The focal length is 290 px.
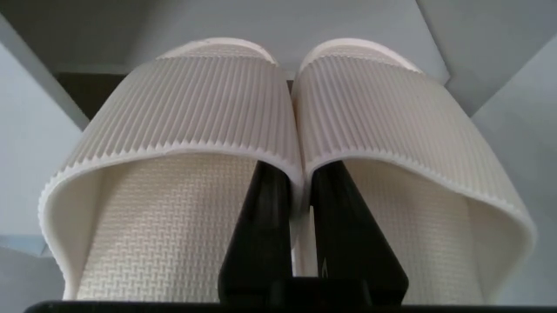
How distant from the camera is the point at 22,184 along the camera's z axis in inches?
8.42

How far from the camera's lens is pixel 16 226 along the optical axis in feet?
0.86

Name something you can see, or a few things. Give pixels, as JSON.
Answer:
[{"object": "slippers", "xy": [287, 113]}]

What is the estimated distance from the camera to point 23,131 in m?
0.17
